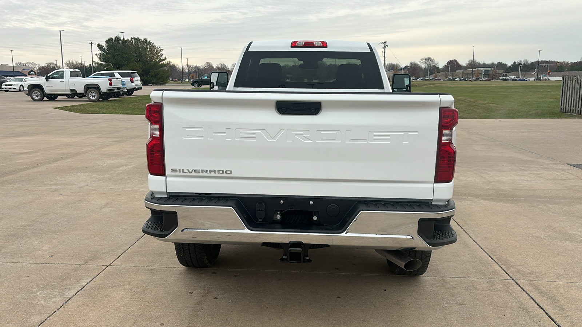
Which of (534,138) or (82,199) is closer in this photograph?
(82,199)

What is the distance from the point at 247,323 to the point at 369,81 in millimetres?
3068

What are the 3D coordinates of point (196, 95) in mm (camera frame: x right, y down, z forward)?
(-623, -448, 3135)

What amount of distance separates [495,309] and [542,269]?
108cm

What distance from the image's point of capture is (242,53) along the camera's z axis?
5.57 meters

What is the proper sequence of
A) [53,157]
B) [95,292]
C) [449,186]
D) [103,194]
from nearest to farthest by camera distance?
[449,186] → [95,292] → [103,194] → [53,157]

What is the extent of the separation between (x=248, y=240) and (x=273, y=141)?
0.70 m

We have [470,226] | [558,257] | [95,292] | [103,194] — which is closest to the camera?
[95,292]

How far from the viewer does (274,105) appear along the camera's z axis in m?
3.17

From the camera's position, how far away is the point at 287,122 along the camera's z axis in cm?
316

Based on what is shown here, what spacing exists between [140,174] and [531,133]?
11562 millimetres

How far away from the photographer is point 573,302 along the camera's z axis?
3715 mm

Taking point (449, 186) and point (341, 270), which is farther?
point (341, 270)

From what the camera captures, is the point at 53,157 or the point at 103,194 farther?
the point at 53,157

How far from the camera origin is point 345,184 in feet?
10.5

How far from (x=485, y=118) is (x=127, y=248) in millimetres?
18273

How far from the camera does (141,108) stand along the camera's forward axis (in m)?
25.2

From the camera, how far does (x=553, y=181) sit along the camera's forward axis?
311 inches

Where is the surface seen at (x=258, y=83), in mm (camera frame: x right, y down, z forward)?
(-367, -894, 5316)

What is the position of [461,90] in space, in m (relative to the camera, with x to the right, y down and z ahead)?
(17.51, -7.48, 48.88)

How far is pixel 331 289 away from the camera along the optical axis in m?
3.97

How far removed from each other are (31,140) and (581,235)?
12.6 m

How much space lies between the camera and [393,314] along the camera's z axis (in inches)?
139
